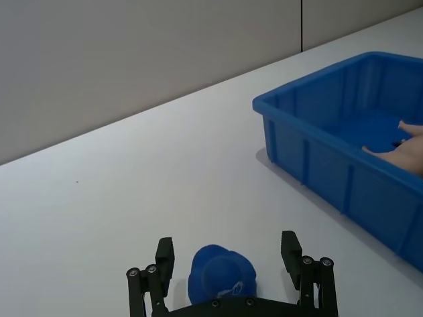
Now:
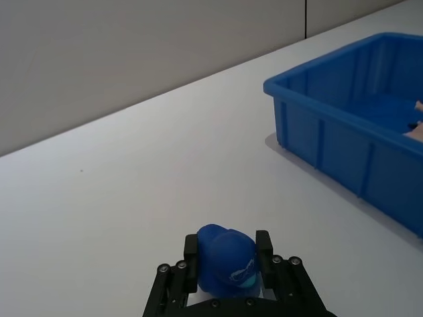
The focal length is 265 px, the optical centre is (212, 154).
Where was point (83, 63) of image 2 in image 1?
[82, 75]
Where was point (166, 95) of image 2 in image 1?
[163, 106]
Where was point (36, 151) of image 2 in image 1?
[34, 161]
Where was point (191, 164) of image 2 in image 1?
[183, 177]
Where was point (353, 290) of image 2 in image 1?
hidden
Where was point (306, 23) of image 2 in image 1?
[302, 37]
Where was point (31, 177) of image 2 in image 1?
[28, 187]
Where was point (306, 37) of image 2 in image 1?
[302, 50]
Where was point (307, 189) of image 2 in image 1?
[293, 204]
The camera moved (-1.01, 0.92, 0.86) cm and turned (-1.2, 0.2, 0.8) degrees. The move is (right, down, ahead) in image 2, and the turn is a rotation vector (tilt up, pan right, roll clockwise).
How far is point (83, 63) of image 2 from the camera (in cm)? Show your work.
In image 1: (82, 75)
Lens distortion: small
Without the rotation = (82, 75) rotated by (1.2, -0.2, -0.8) degrees = (79, 71)
Parallax in y = 71 - 63 = 8 px, too small to triangulate
Depth by eye ≈ 38.5 cm
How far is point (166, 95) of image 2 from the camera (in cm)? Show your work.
In image 1: (163, 106)
Lens distortion: small
Without the rotation = (163, 106) rotated by (1.2, -0.2, -0.8) degrees = (161, 101)
Parallax in y = 101 - 95 = 6 px, too small to triangulate
Depth by eye ≈ 43.6 cm
